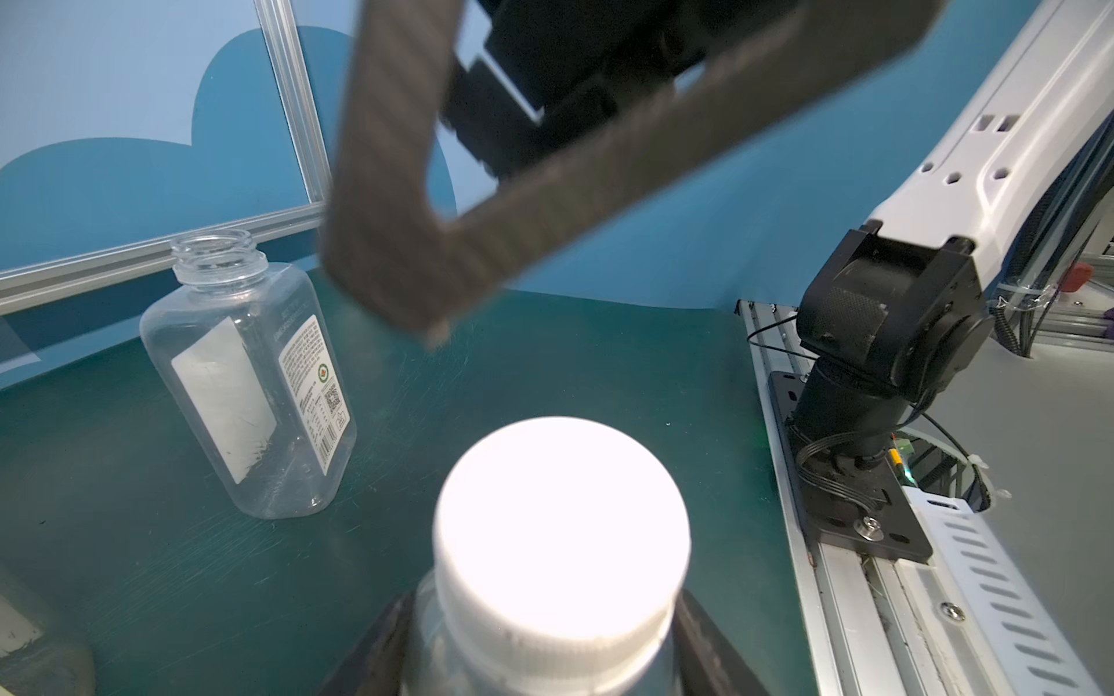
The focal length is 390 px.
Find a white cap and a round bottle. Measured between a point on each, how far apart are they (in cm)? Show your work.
White cap: pixel (563, 518), depth ≈ 6.3 cm
Round bottle: pixel (238, 346), depth ≈ 18.9 cm
Offset in the image plane ≈ 15.7 cm
Depth offset = 18.9 - 6.3 = 12.6 cm
Distance = sqrt(offset in the image plane^2 + depth offset^2) = sqrt(15.7^2 + 12.6^2) = 20.1 cm
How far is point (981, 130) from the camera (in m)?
0.220
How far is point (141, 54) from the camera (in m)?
0.434
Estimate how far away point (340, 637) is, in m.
0.196
